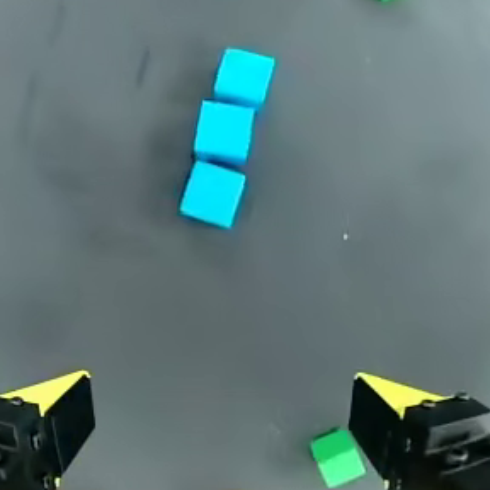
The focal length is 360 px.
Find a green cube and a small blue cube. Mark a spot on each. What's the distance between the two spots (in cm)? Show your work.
Green cube: pixel (334, 451), depth ≈ 21.6 cm
Small blue cube: pixel (213, 189), depth ≈ 20.1 cm
Gap in the image plane ≈ 19.7 cm
Depth gap = 21.6 − 20.1 = 1.5 cm
Straight-line distance = √(gap in the image plane² + depth gap²) = √(19.7² + 1.5²) = 19.8 cm
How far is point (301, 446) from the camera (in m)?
0.24
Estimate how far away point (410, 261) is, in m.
0.23
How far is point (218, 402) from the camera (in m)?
0.24
